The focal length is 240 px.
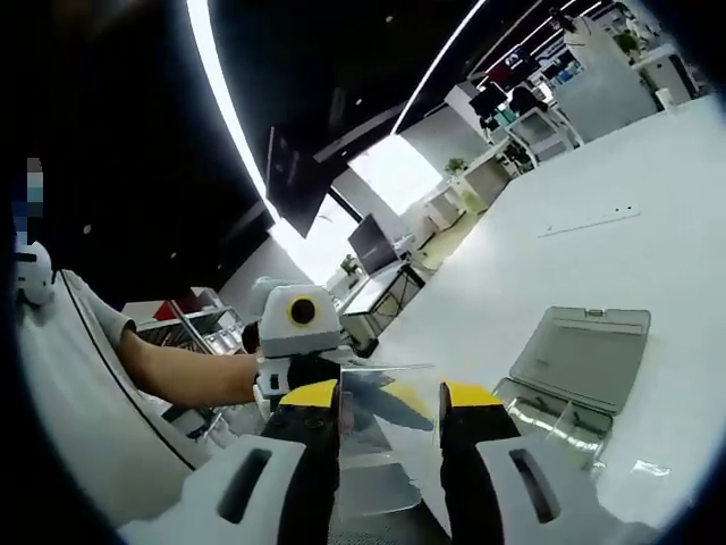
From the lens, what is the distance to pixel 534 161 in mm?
1699

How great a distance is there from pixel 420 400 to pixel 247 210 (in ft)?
13.46

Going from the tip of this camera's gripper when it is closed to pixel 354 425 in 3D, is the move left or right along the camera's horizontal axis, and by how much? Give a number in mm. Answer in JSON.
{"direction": "left", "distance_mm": 23}

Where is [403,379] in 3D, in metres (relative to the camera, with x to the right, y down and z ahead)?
(0.010, 0.047, 0.102)

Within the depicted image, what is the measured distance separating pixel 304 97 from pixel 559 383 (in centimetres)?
339.5

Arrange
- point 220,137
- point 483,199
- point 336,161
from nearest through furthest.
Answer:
point 220,137 < point 483,199 < point 336,161

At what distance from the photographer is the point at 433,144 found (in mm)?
4981

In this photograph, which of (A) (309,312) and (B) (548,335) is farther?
(B) (548,335)

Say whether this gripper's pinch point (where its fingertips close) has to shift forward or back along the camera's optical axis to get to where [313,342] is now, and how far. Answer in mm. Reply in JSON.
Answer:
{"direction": "forward", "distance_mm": 78}

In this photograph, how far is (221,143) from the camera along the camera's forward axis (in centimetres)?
188.3

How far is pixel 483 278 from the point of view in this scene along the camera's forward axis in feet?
1.94

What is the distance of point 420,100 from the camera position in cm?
423.2

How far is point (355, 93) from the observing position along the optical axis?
2.88 m

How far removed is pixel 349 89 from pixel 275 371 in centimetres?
380.6

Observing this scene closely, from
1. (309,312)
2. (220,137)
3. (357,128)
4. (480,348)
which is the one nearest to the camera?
(309,312)

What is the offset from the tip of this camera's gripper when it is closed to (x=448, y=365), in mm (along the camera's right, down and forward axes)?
(118, 118, 305)

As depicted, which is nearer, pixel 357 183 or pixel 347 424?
pixel 347 424

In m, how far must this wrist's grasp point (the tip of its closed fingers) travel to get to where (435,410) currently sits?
0.04

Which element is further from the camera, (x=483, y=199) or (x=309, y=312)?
(x=483, y=199)

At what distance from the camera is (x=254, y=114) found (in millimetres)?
1950

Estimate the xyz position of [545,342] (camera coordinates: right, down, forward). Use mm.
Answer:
(215, 87, 255)

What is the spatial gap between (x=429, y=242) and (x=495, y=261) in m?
4.47

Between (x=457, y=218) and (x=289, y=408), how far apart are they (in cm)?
499.8

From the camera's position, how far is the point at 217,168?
214.9 cm

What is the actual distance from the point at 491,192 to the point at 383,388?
13.443ft

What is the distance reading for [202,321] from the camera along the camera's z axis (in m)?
2.15

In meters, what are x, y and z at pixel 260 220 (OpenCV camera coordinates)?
(-2.220, -1.010, 3.885)
